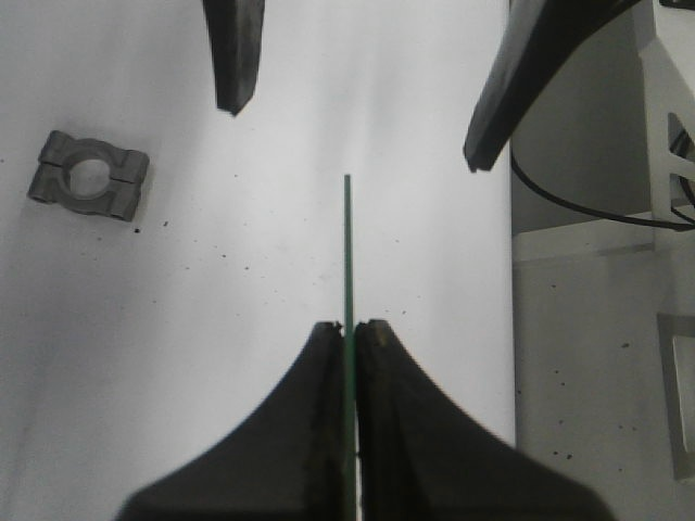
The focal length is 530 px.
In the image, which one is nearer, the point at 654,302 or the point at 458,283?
the point at 458,283

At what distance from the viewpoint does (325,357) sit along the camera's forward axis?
10.7cm

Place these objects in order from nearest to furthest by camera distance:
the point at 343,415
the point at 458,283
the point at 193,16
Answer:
the point at 343,415 → the point at 458,283 → the point at 193,16

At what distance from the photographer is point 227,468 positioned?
0.064 meters

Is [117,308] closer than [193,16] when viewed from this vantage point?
Yes

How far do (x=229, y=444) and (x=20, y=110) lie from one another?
29.9cm

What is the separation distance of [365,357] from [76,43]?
0.981 feet

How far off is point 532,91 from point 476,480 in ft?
0.354

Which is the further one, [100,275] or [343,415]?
[100,275]

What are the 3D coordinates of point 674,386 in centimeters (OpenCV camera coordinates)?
(31.9, 14.7, 52.5)

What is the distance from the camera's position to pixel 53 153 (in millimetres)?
282

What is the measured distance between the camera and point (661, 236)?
0.556m

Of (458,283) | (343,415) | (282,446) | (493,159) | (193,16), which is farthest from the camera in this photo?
(193,16)

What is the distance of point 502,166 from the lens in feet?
1.084

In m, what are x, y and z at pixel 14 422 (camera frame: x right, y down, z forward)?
(-0.159, 0.089, 0.255)

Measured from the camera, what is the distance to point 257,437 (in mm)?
74

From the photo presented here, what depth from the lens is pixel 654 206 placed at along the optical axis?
512mm

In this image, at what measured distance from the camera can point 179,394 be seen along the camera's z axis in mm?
268

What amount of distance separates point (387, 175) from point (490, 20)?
137 millimetres

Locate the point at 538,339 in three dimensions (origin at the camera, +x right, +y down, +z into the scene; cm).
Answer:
(25.0, 13.6, 70.6)

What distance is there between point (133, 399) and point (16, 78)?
19.3 cm

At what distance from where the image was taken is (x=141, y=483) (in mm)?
255

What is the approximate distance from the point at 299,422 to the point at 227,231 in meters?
0.227
